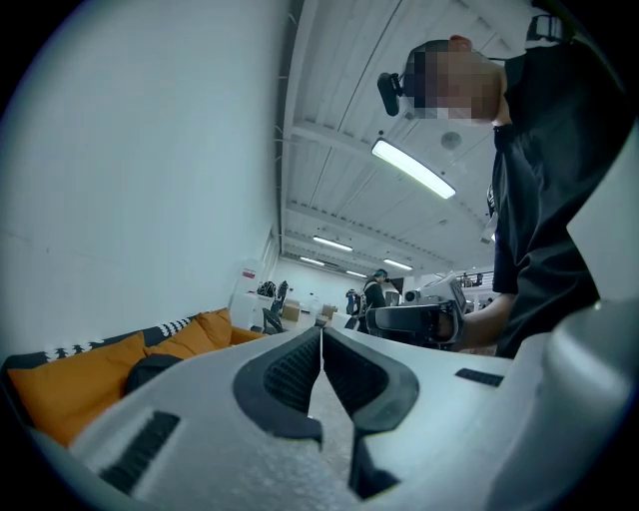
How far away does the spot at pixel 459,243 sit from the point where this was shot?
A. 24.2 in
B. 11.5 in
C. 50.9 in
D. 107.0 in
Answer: D.
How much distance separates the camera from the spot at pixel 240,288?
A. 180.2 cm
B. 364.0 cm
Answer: A.
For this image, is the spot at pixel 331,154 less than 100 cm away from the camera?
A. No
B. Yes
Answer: A.
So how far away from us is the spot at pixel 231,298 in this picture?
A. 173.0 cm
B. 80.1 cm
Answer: A.
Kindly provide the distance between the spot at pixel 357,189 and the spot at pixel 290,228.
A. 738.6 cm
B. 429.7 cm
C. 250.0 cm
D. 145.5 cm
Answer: C.
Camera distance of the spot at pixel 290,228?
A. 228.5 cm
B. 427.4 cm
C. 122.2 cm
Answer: B.
